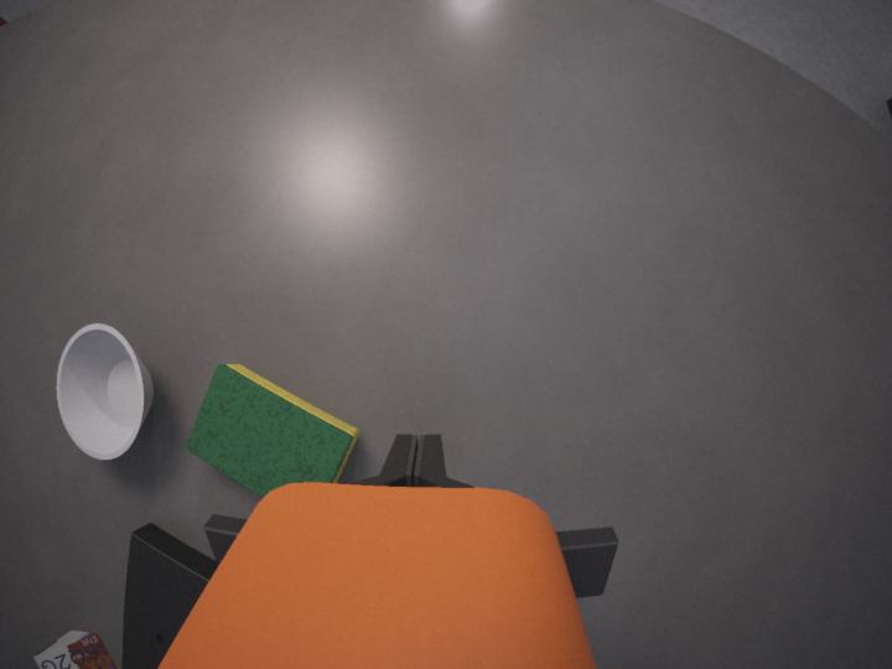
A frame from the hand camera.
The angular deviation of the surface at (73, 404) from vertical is 29 deg.
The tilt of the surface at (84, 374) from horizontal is 60 deg.
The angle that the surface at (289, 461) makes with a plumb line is 90 deg.
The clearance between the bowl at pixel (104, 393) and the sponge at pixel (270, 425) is 31 millimeters.
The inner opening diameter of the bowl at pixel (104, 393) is 77 millimeters.
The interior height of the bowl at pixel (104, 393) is 33 millimeters.
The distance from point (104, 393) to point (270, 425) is 143 millimeters.
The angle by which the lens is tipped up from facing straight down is 4 deg.
